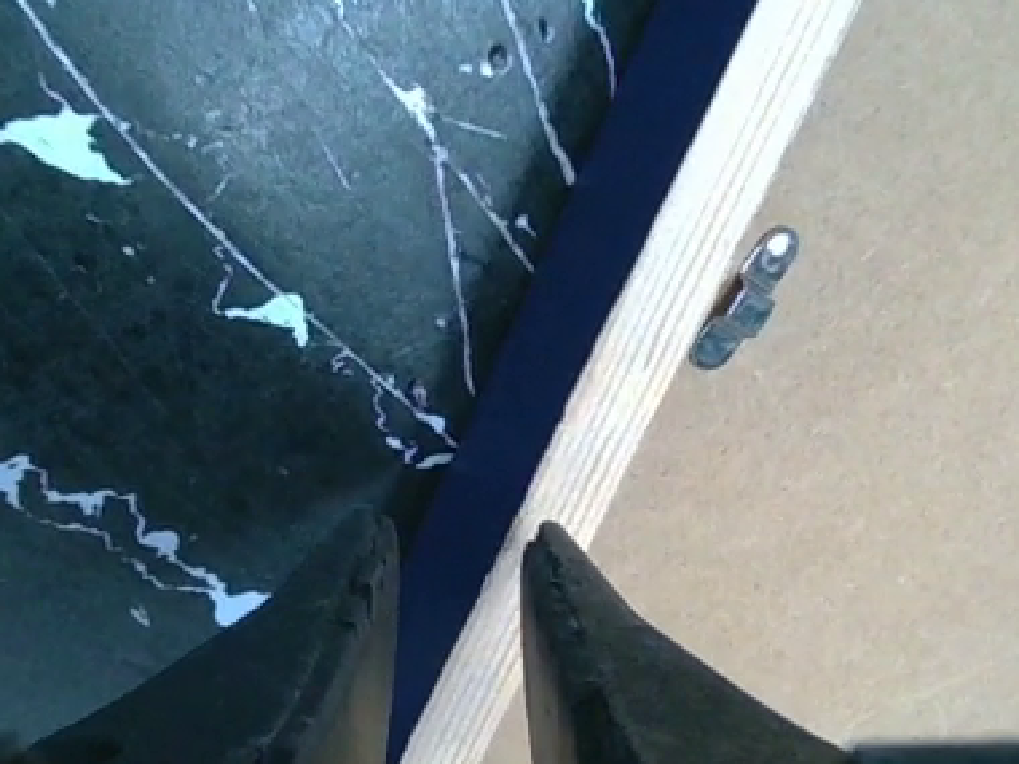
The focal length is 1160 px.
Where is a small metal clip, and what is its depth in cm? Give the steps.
Location: (749, 298)
Opposite edges: (707, 369), (791, 232)
Apparent size = √((791 - 707)² + (369 - 232)²) = 161 px
True size ≈ 2.3 cm
Distance = focal length × true size / apparent size = 1160 × 2.3 / 161 = 16.6 cm
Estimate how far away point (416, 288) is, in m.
0.153
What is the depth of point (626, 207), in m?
0.151
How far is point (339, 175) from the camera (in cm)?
14.1
